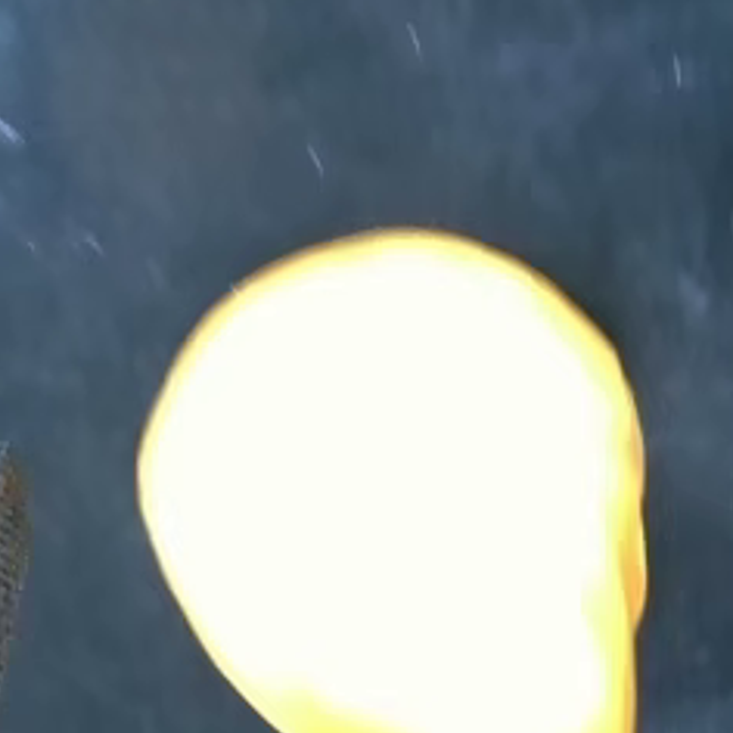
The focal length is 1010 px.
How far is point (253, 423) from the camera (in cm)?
11.7
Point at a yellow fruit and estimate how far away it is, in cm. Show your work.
Position in the image: (389, 445)
Opposite edges: (264, 713), (632, 407)
Apparent size = √((632 − 264)² + (713 − 407)²) = 479 px
Real size ≈ 5.6 cm
Depth = focal length × real size / apparent size = 1010 × 5.6 / 479 = 11.8 cm
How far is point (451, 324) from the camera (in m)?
0.116
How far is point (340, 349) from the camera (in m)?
0.116
